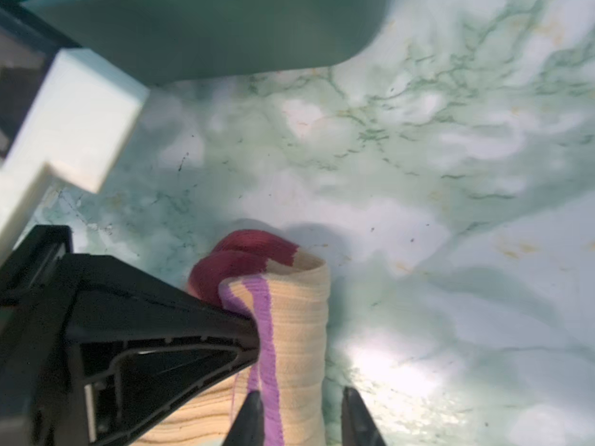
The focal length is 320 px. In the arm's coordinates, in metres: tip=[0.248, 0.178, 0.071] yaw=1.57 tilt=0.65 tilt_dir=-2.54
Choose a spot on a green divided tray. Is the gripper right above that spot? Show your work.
Green divided tray: pixel (214, 10)
Spot straight below the gripper: (347, 345)
Gap right in the image ≈ -0.026 m
Gap up in the image ≈ 0.118 m
Image right, in the arm's axes = (cos(yaw), sin(yaw)) = (cos(1.57), sin(1.57)) = (0.001, 1.000)
Image up, in the arm's axes = (-sin(yaw), cos(yaw)) = (-1.000, 0.001)
Move = gap right · image right + gap up · image up = -0.026 · (0.001, 1.000) + 0.118 · (-1.000, 0.001) = (-0.118, -0.026) m
Target = tip + move = (0.248, 0.178) + (-0.118, -0.026) = (0.130, 0.152) m
Distance to move = √((-0.118)² + (-0.026)²) = 0.121 m
Lined up (within 0.02 m)? 0.121 ≥ 0.02, so no
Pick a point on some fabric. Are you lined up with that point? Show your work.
Fabric: pixel (256, 277)
Spot straight below the gripper: (347, 345)
Gap right in the image ≈ -0.028 m
Gap up in the image ≈ 0.033 m
Image right, in the arm's axes = (cos(yaw), sin(yaw)) = (cos(1.57), sin(1.57)) = (0.001, 1.000)
Image up, in the arm's axes = (-sin(yaw), cos(yaw)) = (-1.000, 0.001)
Move = gap right · image right + gap up · image up = -0.028 · (0.001, 1.000) + 0.033 · (-1.000, 0.001) = (-0.033, -0.028) m
Target = tip + move = (0.248, 0.178) + (-0.033, -0.028) = (0.215, 0.150) m
Distance to move = √((-0.033)² + (-0.028)²) = 0.043 m
Lined up (within 0.02 m)? 0.043 ≥ 0.02, so no
